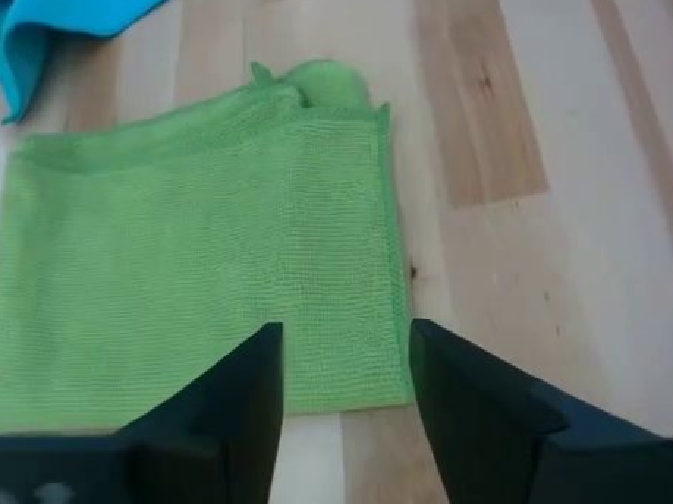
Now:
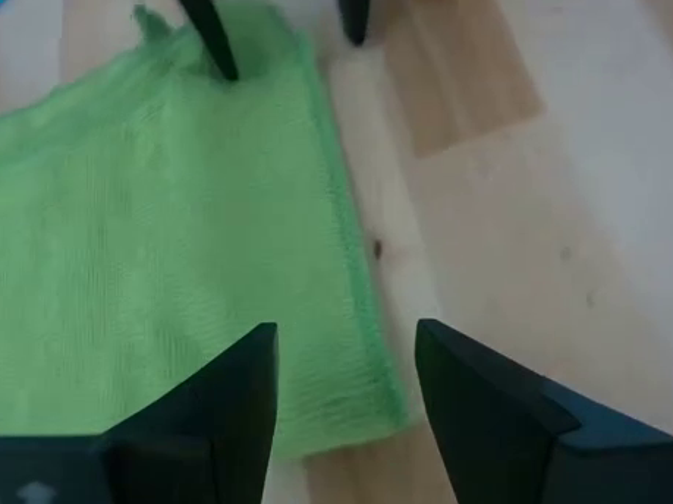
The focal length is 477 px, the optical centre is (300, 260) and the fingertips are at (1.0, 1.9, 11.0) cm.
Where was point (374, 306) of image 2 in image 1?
[406, 313]
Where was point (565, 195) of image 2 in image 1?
[552, 254]
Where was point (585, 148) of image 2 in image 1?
[572, 223]
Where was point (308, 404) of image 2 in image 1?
[349, 374]
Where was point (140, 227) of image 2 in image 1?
[238, 230]
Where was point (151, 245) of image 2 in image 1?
[246, 245]
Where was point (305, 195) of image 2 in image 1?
[365, 225]
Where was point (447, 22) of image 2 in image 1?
[487, 111]
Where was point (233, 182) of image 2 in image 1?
[311, 208]
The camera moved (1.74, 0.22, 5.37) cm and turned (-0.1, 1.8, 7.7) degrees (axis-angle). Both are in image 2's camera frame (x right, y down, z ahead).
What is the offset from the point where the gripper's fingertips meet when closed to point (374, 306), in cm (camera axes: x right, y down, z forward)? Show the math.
In image 1: (406, 313)
Lens distortion: small, but the point shifts too little to triangulate reliably
Depth ≈ 13.2 cm
Right of the camera = (x - centre x) * depth / focal length = (374 - 300) * 13.2 / 477 = 2.0 cm
Down from the camera = (y - centre y) * depth / focal length = (306 - 260) * 13.2 / 477 = 1.3 cm
From the fingertips = (right, down, depth) - fingertips = (2.0, 1.3, 13.2) - (1.0, 1.9, 11.0) = (1.0, -0.6, 2.2) cm
Between the fingers? no
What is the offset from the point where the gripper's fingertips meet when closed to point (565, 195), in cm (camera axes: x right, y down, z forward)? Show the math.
In image 1: (552, 254)
Lens distortion: small
Corrected for the turn = (552, 254) rotated by (0.1, -1.8, -7.7) degrees = (530, 221)
Shift in x = 530 - 565 = -35 px
Pixels from centre = 530 - 300 = 230 px
Depth = (focal length * move right - pixels from centre * move ahead) / shift = (477 * 1.74 - 230 * 5.37) / (-35) = (829.98 - 1235.1) / (-35) = -405.12 / (-35) = 11.6 cm
Right of the camera = (x - centre x) * depth / focal length = (565 - 300) * 11.6 / 477 = 6.4 cm
Down from the camera = (y - centre y) * depth / focal length = (195 - 260) * 11.6 / 477 = -1.6 cm
From the fingertips = (right, down, depth) - fingertips = (6.4, -1.6, 11.6) - (1.0, 1.9, 11.0) = (5.4, -3.5, 0.6) cm
Between the fingers? no
